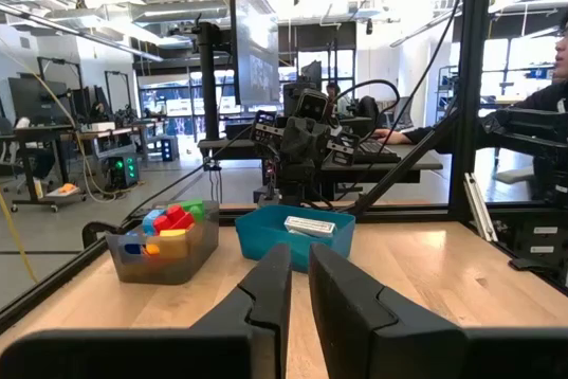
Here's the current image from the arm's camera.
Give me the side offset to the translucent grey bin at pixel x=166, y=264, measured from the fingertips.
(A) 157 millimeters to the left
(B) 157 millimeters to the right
A
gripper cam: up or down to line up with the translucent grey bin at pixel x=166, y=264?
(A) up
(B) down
B
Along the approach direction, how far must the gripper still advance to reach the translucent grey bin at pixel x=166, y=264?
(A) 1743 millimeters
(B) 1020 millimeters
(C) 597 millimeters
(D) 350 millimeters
D
